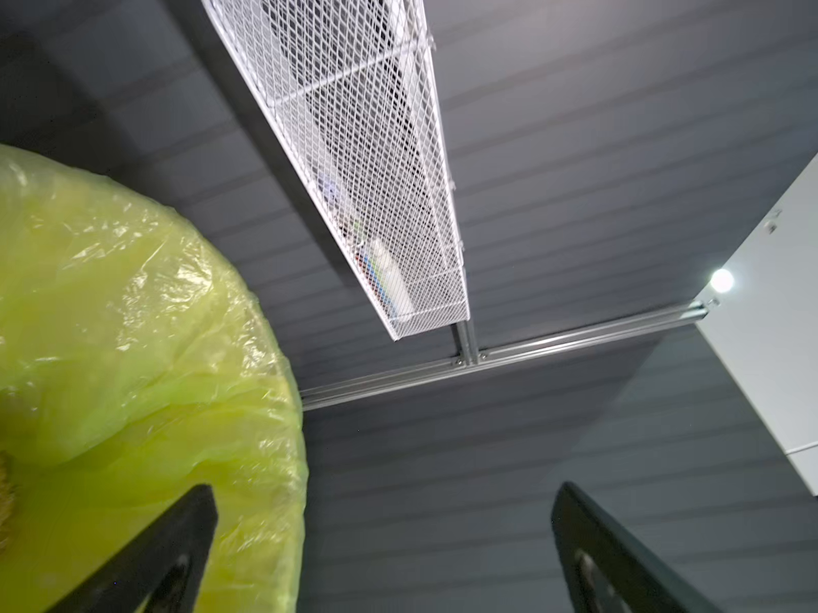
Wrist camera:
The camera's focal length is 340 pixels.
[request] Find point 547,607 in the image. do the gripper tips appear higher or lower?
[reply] The gripper tips are higher in the image.
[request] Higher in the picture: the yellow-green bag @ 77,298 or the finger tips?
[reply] The yellow-green bag @ 77,298 is higher in the picture.
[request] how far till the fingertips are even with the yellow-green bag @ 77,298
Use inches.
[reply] Around 4.7 in to go.
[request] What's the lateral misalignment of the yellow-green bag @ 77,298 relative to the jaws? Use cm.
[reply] Around 17.9 cm left.
